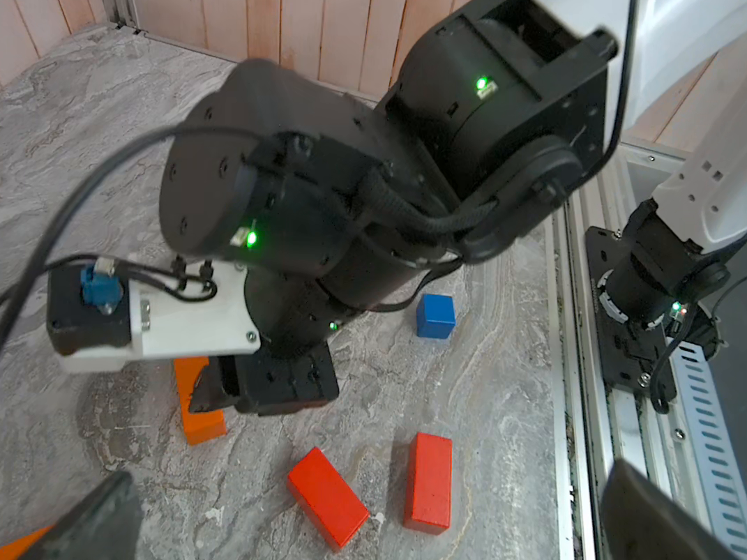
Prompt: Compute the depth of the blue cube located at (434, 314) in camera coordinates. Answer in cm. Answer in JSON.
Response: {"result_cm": 44.4}

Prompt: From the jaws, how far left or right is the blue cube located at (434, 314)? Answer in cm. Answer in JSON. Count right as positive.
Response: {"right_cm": 6.1}

